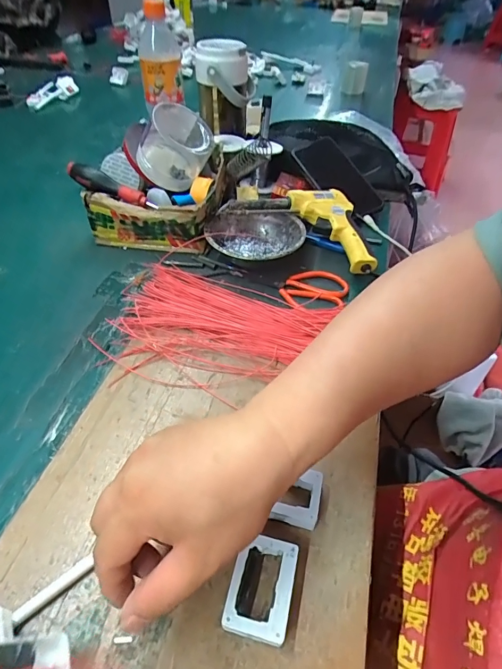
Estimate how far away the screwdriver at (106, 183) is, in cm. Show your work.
Opposite edges: (67, 172), (157, 206)
Actual size across the line of sight ≈ 12.2 cm
Size in the image = √((157 − 67)² + (206 − 172)²) = 96 px
Focal length ≈ 400 px
Depth = focal length × actual size / size in the image = 400 × 12.2 / 96 = 50.8 cm
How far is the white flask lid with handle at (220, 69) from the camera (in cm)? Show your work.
Opposite edges: (235, 39), (235, 106)
Actual size across the line of sight ≈ 10.8 cm
Size in the image = 106 − 39 = 67 px
Depth = focal length × actual size / size in the image = 400 × 10.8 / 67 = 64.5 cm
